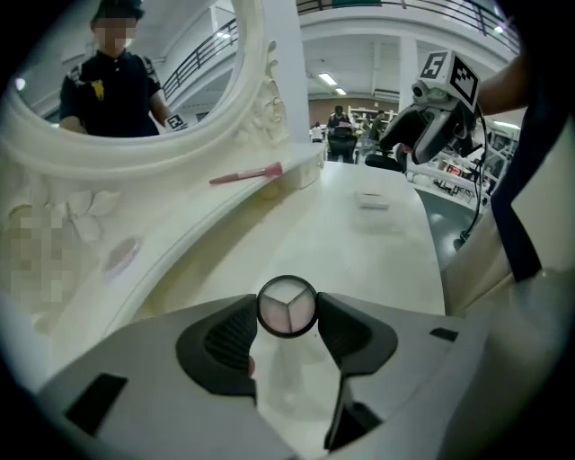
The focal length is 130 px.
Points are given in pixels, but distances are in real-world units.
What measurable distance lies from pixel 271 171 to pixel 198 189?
124 millimetres

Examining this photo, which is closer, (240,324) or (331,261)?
(240,324)

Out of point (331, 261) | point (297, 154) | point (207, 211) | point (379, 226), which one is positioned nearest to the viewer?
point (207, 211)

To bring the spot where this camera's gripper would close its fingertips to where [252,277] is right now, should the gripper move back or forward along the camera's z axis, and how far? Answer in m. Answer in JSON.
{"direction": "forward", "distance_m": 0.064}

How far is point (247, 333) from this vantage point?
7.5cm

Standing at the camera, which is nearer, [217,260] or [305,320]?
[305,320]

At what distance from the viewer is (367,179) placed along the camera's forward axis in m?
0.37

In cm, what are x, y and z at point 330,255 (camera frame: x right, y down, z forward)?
(6.3, 3.8, 18.6)

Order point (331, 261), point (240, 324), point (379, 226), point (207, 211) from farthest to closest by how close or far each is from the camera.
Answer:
point (379, 226), point (331, 261), point (207, 211), point (240, 324)

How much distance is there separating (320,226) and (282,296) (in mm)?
157

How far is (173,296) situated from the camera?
154mm

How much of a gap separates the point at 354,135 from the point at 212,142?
100.74 inches

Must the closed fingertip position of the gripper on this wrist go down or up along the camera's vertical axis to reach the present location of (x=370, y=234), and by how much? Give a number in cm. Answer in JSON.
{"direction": "up", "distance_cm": 4.4}

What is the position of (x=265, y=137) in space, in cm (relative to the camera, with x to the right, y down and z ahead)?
(-5.3, -24.0, 31.6)

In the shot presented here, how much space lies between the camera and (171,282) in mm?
171

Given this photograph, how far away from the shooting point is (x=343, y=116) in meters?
1.91

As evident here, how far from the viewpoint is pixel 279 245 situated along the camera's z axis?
21.1 centimetres

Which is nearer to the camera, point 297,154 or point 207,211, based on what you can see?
point 207,211

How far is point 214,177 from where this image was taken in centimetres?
22.7

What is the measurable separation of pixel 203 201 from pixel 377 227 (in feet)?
0.90

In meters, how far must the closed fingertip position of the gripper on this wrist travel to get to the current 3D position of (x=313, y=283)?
0.06

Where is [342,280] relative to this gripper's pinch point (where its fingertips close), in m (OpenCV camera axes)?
(0.063, 0.011, 0.045)

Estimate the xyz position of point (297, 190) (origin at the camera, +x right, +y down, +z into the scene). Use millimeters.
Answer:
(31, -100, 344)

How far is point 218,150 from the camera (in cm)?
22.0

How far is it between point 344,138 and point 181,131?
8.473ft

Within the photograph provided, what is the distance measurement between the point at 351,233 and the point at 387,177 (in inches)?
12.96

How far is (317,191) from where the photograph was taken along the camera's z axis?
32.7 centimetres
